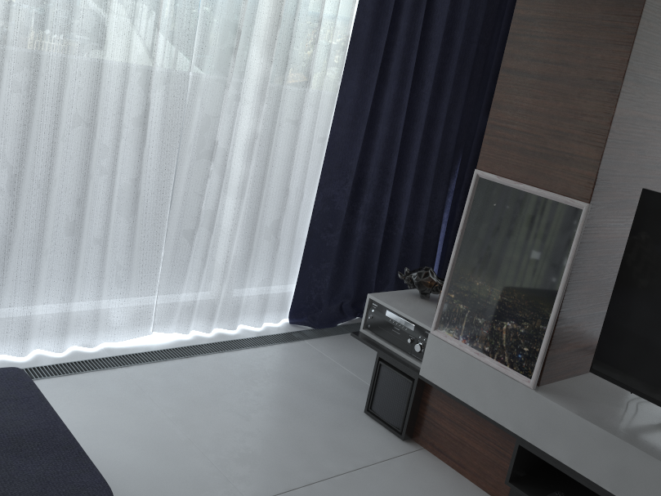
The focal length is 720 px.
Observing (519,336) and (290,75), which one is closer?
(519,336)

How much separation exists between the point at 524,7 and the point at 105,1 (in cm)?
165

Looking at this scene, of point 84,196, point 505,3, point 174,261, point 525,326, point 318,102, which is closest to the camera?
point 525,326

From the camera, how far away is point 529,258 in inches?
107

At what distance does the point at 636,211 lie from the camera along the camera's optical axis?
2572 millimetres

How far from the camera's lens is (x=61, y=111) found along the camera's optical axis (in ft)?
9.54

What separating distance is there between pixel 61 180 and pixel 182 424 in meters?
1.15

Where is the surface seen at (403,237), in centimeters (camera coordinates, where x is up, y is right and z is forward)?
(7, 46, 463)

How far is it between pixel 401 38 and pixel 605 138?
180 cm

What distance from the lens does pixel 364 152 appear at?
13.6 ft

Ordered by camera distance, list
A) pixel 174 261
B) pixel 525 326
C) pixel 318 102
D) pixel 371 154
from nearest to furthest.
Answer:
pixel 525 326
pixel 174 261
pixel 318 102
pixel 371 154

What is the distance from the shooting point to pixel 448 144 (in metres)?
4.56

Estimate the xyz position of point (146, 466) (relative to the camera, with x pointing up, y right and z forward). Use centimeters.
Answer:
(-78, -66, 261)

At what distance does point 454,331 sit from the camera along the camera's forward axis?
295 cm

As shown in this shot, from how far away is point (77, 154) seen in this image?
302 cm

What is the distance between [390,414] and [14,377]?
157 centimetres

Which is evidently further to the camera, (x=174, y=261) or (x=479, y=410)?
(x=174, y=261)

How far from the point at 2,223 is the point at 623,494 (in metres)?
2.51

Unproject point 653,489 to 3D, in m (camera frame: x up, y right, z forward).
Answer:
(-0.76, 1.02, 2.37)

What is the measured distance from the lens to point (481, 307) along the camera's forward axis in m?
2.86

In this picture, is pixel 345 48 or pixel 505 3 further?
pixel 505 3

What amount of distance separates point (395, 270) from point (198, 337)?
139cm

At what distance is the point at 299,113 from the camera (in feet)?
12.1
